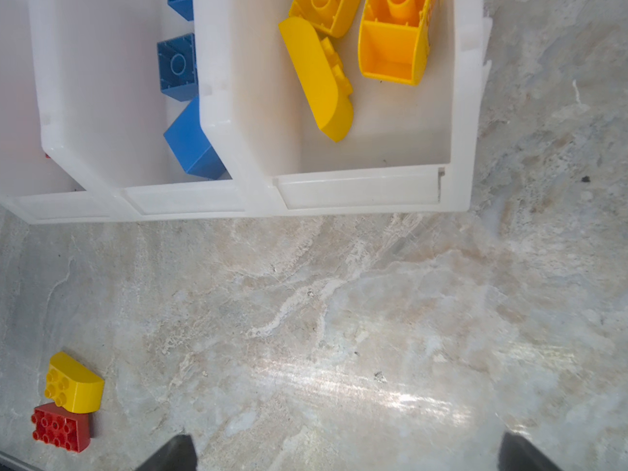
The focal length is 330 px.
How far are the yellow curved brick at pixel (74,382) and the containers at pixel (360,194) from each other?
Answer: 32.2 cm
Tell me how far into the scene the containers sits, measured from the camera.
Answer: 18.1 cm
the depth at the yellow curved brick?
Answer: 30.5 cm
